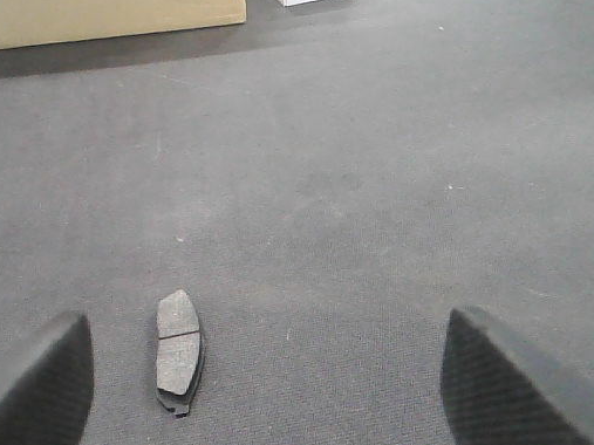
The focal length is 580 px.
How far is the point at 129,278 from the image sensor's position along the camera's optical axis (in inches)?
20.54

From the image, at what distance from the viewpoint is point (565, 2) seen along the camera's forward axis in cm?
95.5

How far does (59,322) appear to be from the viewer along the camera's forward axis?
4.30 inches

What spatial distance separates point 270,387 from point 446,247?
20.9 centimetres

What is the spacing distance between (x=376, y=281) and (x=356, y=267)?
23 millimetres

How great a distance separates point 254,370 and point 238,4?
0.709 meters

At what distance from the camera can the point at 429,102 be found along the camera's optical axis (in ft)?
2.403

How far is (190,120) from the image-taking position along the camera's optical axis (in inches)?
29.18

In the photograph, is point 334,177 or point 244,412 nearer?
point 244,412

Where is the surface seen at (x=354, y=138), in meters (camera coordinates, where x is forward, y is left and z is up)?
(0.679, -0.067, 0.098)

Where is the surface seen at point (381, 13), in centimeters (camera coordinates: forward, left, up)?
(97.4, -14.2, 35.2)

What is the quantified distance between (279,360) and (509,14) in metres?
0.740

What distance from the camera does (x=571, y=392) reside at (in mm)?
88

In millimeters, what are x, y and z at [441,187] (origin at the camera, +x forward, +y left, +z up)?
(596, -146, 35)

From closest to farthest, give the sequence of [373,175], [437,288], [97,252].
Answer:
[437,288], [97,252], [373,175]

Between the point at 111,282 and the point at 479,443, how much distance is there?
45.7 cm

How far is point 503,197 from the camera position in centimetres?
58.0

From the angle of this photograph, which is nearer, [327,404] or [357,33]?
[327,404]

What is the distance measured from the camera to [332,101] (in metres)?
0.752

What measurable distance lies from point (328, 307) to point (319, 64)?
1.532 feet

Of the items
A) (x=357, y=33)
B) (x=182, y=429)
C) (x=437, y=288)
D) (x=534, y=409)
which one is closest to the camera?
(x=534, y=409)

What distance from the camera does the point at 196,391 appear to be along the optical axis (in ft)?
1.402
